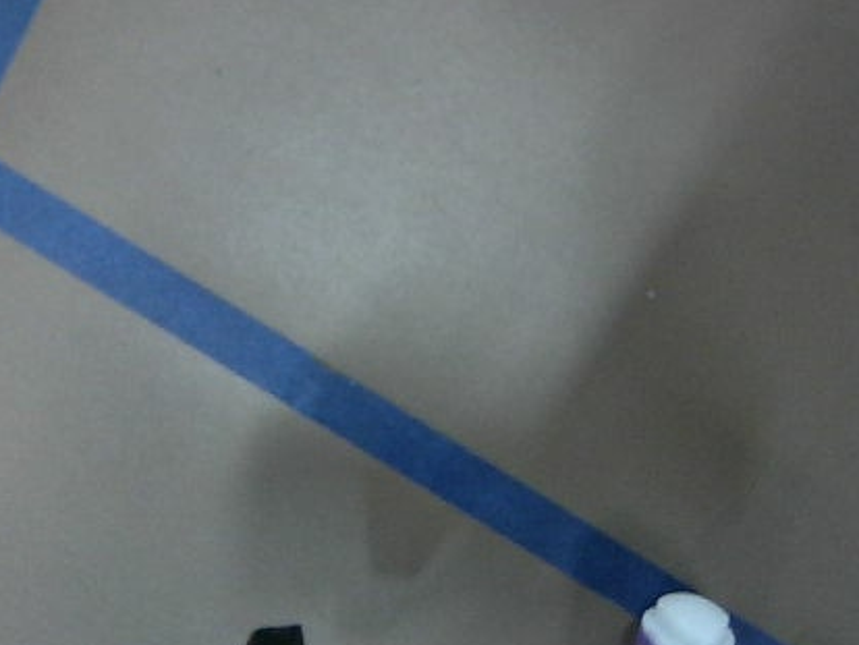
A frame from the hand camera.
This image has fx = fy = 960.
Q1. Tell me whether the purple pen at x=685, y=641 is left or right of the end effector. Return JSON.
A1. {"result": "right"}

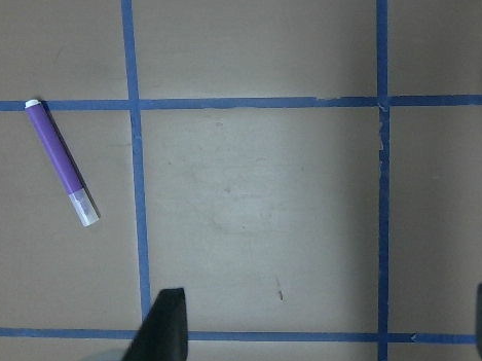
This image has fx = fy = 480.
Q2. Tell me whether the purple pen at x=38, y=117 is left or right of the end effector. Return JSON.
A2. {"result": "left"}

